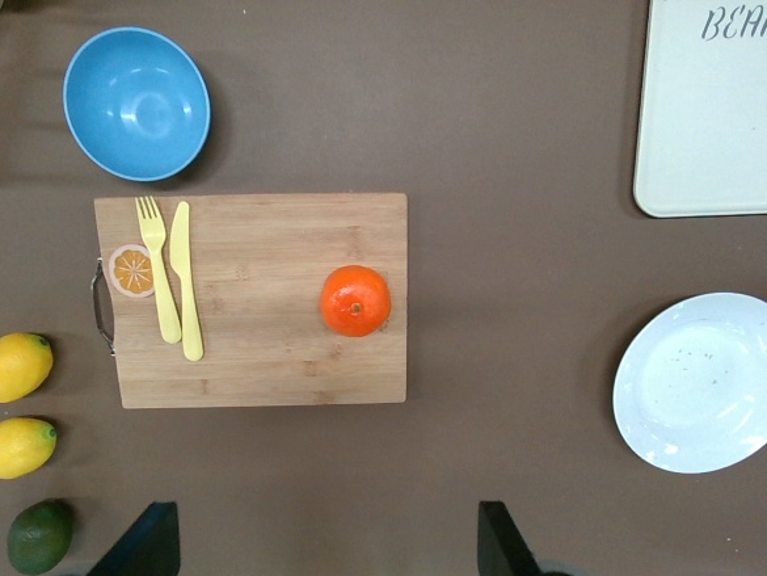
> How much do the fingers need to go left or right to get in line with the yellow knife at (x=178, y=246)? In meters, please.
0.18 meters to the left.
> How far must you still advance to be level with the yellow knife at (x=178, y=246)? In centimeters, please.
38 centimeters.
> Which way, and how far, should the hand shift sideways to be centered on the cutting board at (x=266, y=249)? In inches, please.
4 inches to the left.
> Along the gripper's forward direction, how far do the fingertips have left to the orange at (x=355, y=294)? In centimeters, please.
34 centimeters.
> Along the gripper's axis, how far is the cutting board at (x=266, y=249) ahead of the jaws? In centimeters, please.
39 centimeters.
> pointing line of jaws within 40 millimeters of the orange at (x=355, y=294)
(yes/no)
No.
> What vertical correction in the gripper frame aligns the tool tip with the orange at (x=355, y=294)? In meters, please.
0.06 meters up.
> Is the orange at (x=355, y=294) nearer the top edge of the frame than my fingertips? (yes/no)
Yes.
